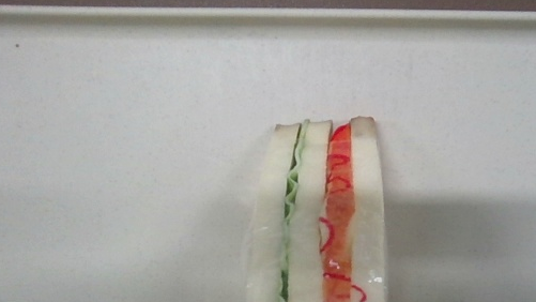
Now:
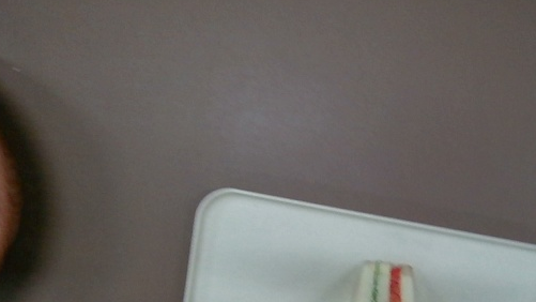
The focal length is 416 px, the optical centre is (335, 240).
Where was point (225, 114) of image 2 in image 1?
out of view
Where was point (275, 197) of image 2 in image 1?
[49, 15]
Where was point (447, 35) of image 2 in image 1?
out of view
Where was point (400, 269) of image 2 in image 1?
[350, 127]
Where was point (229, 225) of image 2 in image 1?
out of view
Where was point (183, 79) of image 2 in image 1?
out of view
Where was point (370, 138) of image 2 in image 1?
out of view
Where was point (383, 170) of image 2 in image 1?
out of view
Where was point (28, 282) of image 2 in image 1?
out of view
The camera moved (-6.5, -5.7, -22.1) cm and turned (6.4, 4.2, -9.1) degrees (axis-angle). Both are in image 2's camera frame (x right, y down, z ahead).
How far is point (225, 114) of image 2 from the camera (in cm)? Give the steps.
Same point in image 1: out of view, so can't triangulate
Estimated depth ≈ 39.7 cm
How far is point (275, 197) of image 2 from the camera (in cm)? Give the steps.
Same point in image 1: (49, 15)
Lens distortion: small
Corrected for the turn = (49, 15) rotated by (-6.4, -4.2, 9.1) degrees = (57, 19)
Disparity in x = 57 - 275 = -218 px
Pixels from centre = 57 - 335 = -278 px
Depth = (focal length * move right - pixels from centre * move ahead) / disparity = (416 * (-6.5) - (-278) * (-22.1)) / (-218) = (-2704 - 6143.8) / (-218) = -8847.8 / (-218) = 40.6 cm
